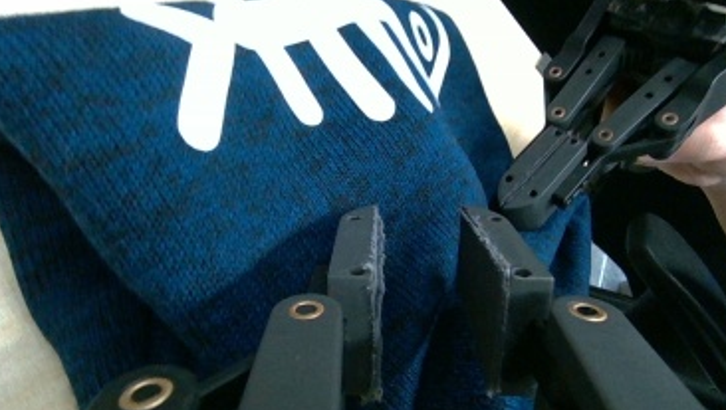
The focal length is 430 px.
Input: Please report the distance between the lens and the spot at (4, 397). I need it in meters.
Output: 0.100 m
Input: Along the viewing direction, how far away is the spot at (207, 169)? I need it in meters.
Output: 0.120 m
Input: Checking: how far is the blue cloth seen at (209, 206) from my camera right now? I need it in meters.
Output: 0.117 m
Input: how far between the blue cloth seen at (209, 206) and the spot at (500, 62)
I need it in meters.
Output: 0.309 m
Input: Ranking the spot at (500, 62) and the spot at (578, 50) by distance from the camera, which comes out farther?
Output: the spot at (500, 62)
